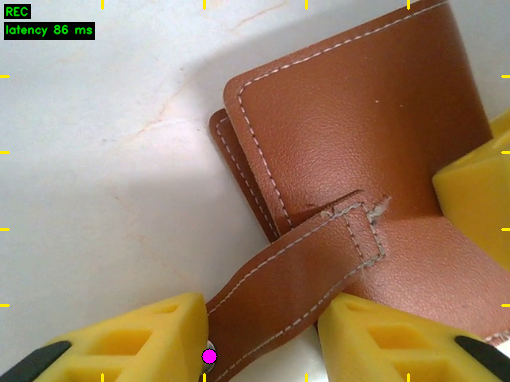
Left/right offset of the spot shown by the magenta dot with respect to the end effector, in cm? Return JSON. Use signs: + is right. {"right_cm": -1.4}
